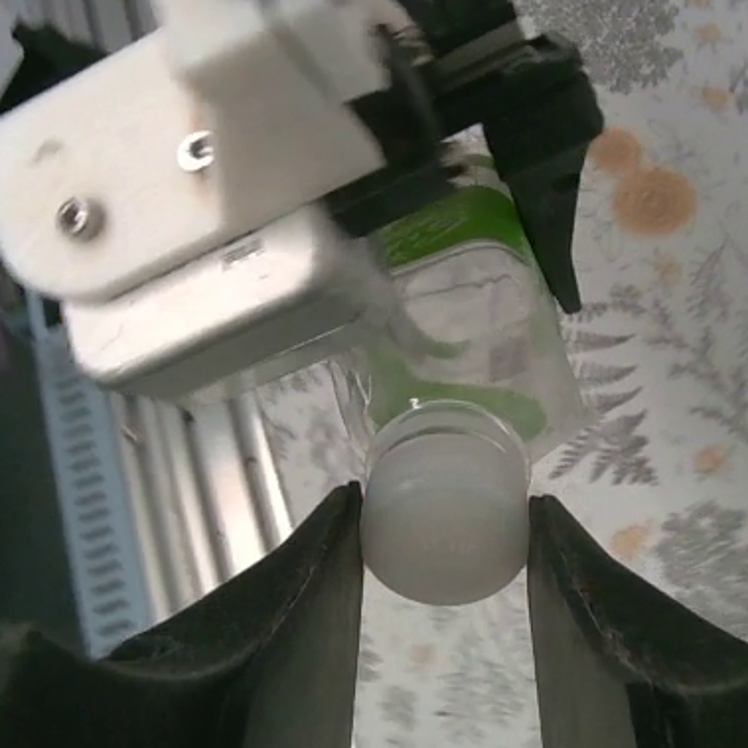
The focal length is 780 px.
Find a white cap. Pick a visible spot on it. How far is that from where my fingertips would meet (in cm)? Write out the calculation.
Where the fingertips would meet: at (448, 507), depth: about 14.9 cm
White cap: at (445, 522), depth: about 13.7 cm
Forward = object depth - fingertip depth = 13.7 - 14.9 = -1.2 cm
Right of the fingertips: about -0.1 cm
Down from the fingertips: about 0.1 cm
Straight-line distance = sqrt(forward^2 + right^2 + down^2) = sqrt((-1.2)^2 + (-0.1)^2 + 0.1^2) = 1.2 cm
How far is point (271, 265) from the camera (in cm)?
9.8
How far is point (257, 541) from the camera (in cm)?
42.7
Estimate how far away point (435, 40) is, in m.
0.144
